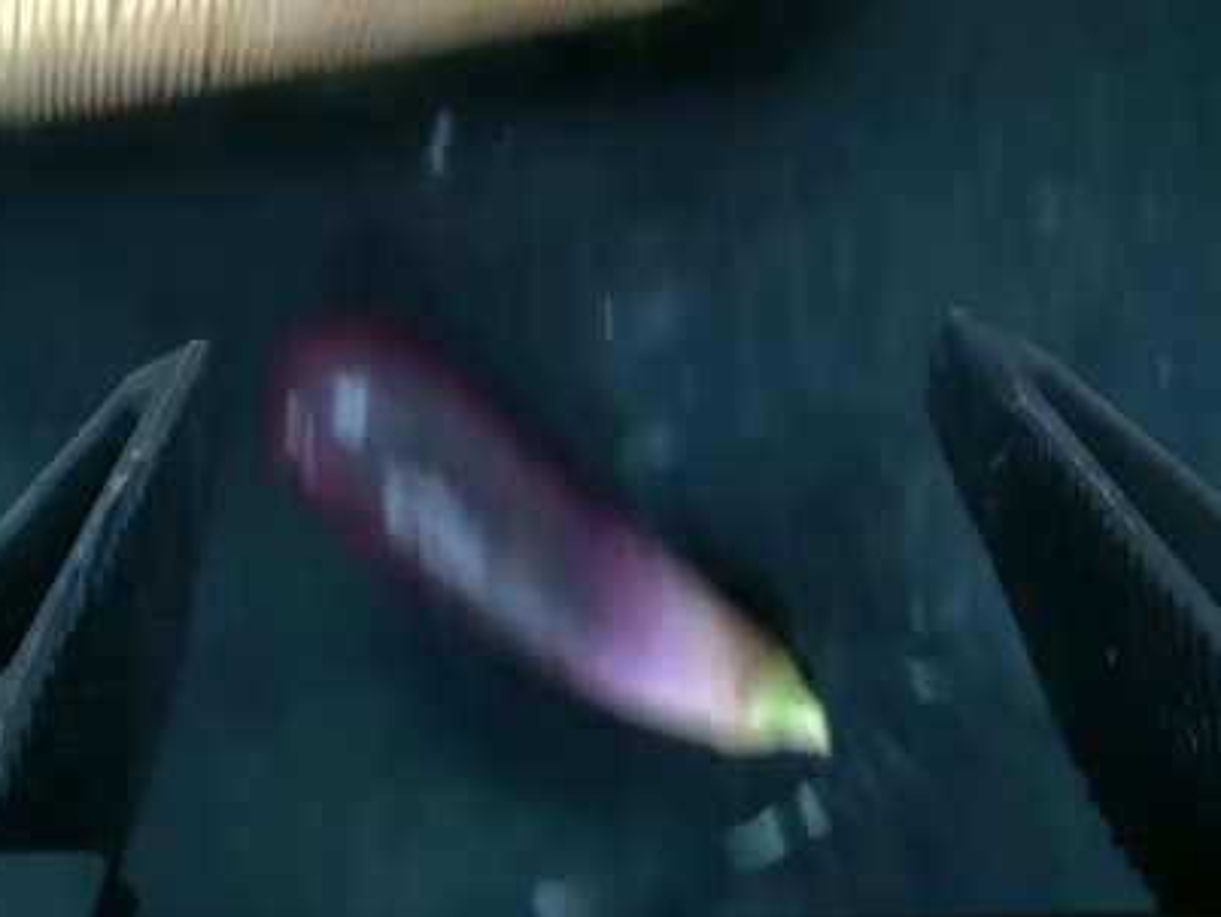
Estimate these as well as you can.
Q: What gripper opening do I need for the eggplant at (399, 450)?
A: roughly 0.037 metres
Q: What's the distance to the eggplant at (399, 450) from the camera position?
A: Somewhere near 0.201 metres.
